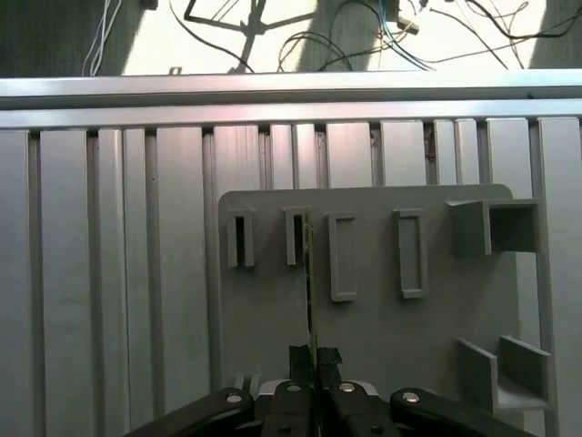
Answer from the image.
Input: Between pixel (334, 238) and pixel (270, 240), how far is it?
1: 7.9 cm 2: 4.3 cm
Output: 2
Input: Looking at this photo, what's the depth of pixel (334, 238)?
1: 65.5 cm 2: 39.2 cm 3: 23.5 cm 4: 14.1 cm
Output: 3
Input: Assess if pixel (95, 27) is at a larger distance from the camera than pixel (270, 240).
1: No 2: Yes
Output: 2
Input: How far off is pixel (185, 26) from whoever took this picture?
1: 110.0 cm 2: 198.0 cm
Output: 1
